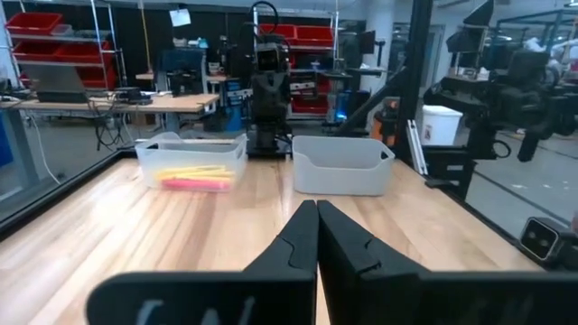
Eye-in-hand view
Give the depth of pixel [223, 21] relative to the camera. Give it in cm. 412.4 cm
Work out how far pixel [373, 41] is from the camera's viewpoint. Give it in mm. 4204 mm
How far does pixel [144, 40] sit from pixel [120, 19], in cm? 39.1 cm
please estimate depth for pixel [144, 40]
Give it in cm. 406.9 cm
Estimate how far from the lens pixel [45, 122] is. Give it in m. 4.033 m
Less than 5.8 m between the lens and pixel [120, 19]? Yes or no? yes
